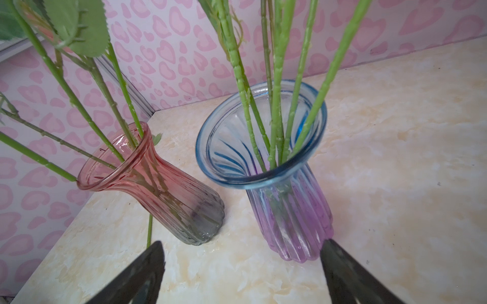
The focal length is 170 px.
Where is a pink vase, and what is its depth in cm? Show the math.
Location: (181, 202)
Opposite edges: (99, 149), (224, 213)
Size in pixels = √((224 − 99)² + (213 − 149)²) = 140 px
True size ≈ 22.0 cm
Distance = focal length × true size ÷ size in pixels = 170 × 22.0 ÷ 140 = 26.7 cm
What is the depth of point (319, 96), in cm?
10.0
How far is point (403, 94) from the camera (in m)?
0.35
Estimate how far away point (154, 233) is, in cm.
38.8
